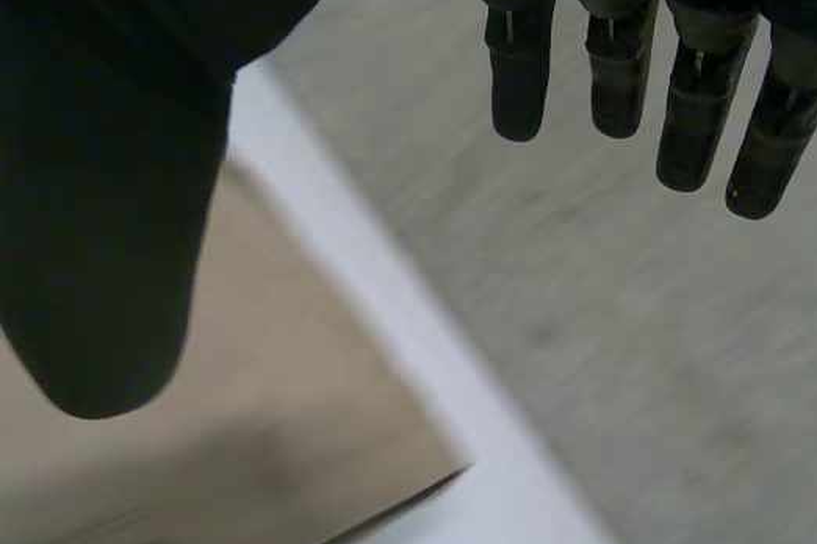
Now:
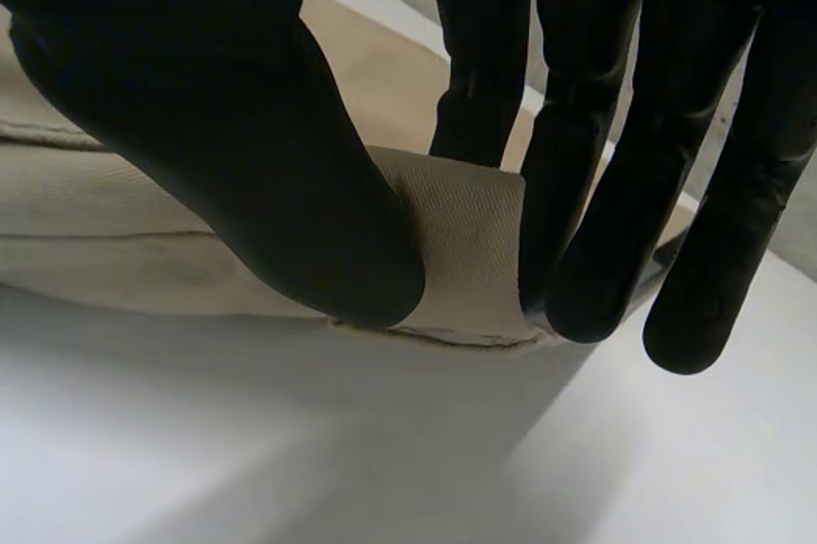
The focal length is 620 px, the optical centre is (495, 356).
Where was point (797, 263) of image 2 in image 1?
[575, 490]
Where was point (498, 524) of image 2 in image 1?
out of view
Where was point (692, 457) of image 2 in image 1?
out of view
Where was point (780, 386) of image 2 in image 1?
out of view
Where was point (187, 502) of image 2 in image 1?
out of view
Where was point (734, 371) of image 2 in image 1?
out of view
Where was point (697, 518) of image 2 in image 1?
out of view
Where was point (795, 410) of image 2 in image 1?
out of view
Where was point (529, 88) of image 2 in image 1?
[377, 228]
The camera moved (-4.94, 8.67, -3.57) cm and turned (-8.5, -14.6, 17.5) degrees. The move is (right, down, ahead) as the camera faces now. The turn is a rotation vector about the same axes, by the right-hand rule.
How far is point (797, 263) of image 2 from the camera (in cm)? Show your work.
Match in image 1: (575, 490)
Lens distortion: small
With the camera's turn undone = (575, 490) rotated by (8.5, 14.6, -17.5) degrees = (765, 347)
Disparity in y = 347 - 263 = 84 px
Pixels from centre = 347 - 356 = -9 px
Depth = (focal length * move down - pixels from centre * move ahead) / disparity = (620 * 8.67 - (-9) * (-3.57)) / 84 = (5375.4 - 32.13) / 84 = 5343.27 / 84 = 63.6 cm
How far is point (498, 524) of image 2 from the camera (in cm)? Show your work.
Match in image 1: out of view, so can't triangulate
Depth by eye: about 22.6 cm
